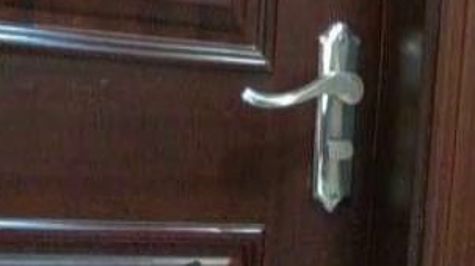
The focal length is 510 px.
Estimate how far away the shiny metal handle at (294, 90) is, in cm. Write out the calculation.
True size ≈ 12.3 cm
Opposite edges: (242, 94), (362, 87)
Size in pixels = √((362 − 242)² + (94 − 87)²) = 120 px
Depth = focal length × true size / size in pixels = 510 × 12.3 / 120 = 52.3 cm
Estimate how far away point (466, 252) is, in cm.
45.6
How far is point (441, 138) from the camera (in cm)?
45.0
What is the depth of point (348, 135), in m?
0.526
